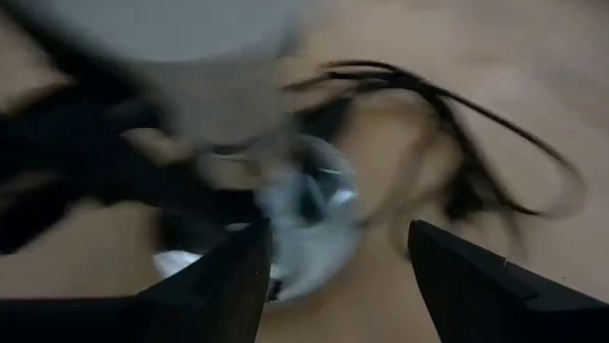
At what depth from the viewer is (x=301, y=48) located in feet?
0.988

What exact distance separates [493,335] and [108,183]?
0.419 ft

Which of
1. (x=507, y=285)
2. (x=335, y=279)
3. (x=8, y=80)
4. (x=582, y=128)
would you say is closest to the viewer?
(x=507, y=285)

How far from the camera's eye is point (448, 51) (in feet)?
0.958

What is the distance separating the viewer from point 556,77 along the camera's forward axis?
10.56 inches

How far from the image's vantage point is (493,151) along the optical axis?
0.743ft

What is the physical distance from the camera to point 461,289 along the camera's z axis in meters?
0.074

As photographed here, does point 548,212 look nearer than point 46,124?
No

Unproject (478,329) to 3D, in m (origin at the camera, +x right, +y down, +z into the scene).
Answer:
(0.037, 0.034, 0.068)

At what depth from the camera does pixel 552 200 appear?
20.3cm

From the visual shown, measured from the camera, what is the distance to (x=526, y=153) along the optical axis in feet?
0.739

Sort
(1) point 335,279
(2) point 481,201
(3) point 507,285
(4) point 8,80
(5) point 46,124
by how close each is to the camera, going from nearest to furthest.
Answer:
(3) point 507,285 < (5) point 46,124 < (1) point 335,279 < (2) point 481,201 < (4) point 8,80

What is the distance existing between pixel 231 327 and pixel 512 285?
57 millimetres

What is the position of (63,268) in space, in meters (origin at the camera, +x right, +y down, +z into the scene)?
(-0.139, 0.056, 0.187)

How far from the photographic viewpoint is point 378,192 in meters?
0.209

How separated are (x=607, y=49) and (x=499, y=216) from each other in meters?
0.228

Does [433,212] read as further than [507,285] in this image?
Yes

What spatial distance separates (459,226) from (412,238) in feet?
0.359

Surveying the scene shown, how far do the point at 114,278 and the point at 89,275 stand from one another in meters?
0.015

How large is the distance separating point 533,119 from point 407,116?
0.096 meters

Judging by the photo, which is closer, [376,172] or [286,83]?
[376,172]

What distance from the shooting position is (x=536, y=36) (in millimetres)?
301

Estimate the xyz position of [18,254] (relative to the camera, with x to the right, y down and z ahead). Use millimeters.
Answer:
(-170, 49, 193)
